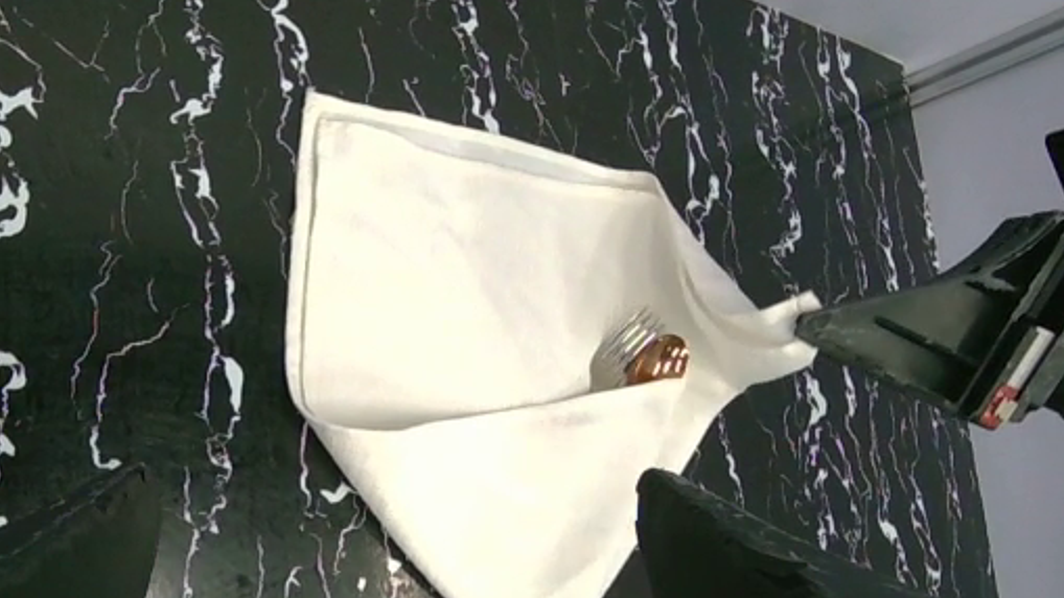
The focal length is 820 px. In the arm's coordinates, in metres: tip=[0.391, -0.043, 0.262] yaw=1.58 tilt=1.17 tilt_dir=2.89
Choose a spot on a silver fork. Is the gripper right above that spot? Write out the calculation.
Silver fork: pixel (611, 360)
Where the gripper would land: (101, 529)
Gap right in the image ≈ 0.309 m
Gap up in the image ≈ 0.121 m
Image right, in the arm's axes = (cos(yaw), sin(yaw)) = (cos(1.58), sin(1.58)) = (-0.009, 1.000)
Image up, in the arm's axes = (-sin(yaw), cos(yaw)) = (-1.000, -0.009)
Move = gap right · image right + gap up · image up = 0.309 · (-0.009, 1.000) + 0.121 · (-1.000, -0.009) = (-0.124, 0.308) m
New position = tip + move = (0.391, -0.043) + (-0.124, 0.308) = (0.267, 0.265) m
Distance to move = √((-0.124)² + 0.308²) = 0.332 m
Lined up (within 0.02 m)? 0.332 ≥ 0.02, so no
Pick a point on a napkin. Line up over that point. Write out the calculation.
Napkin: pixel (467, 264)
Where the gripper would land: (101, 529)
Gap right in the image ≈ 0.193 m
Gap up in the image ≈ 0.162 m
Image right, in the arm's axes = (cos(yaw), sin(yaw)) = (cos(1.58), sin(1.58)) = (-0.009, 1.000)
Image up, in the arm's axes = (-sin(yaw), cos(yaw)) = (-1.000, -0.009)
Move = gap right · image right + gap up · image up = 0.193 · (-0.009, 1.000) + 0.162 · (-1.000, -0.009) = (-0.164, 0.192) m
New position = tip + move = (0.391, -0.043) + (-0.164, 0.192) = (0.227, 0.149) m
Distance to move = √((-0.164)² + 0.192²) = 0.253 m
Lined up before moving (within 0.02 m)? 0.253 ≥ 0.02, so no
